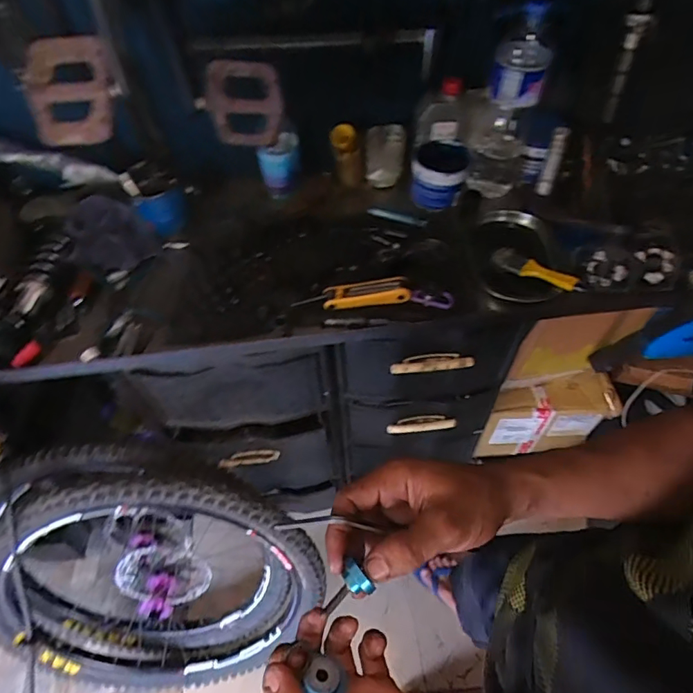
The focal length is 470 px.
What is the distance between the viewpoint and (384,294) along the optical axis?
738 millimetres

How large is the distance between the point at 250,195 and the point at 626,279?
0.665m

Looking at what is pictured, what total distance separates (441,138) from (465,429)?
612 mm

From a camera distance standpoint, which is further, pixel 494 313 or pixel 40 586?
pixel 40 586

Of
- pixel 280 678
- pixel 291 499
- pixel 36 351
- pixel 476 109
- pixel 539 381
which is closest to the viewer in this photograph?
pixel 280 678

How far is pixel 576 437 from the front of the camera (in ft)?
3.923

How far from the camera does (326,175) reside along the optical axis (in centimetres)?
93.1

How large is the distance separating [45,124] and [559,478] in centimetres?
63.7

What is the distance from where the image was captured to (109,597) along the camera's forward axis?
1.204 metres

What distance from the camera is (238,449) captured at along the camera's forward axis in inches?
37.06

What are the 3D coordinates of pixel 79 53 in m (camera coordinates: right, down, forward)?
(-0.299, -0.329, 0.527)

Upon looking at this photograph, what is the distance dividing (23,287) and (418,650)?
116.9 cm

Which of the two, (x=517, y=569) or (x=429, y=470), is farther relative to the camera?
(x=517, y=569)

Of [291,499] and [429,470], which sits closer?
[429,470]

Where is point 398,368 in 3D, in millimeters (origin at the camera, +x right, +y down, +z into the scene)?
(89, 39, 814)

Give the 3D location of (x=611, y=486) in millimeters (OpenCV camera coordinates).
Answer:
(206, 109, 365)

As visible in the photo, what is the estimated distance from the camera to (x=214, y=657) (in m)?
1.139

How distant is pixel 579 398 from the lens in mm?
1125

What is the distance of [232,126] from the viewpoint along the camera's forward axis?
0.640 meters

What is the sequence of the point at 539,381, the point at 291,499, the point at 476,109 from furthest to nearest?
the point at 291,499 > the point at 539,381 > the point at 476,109

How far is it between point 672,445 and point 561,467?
0.279ft

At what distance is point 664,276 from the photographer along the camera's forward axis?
28.30 inches

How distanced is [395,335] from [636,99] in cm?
60.2
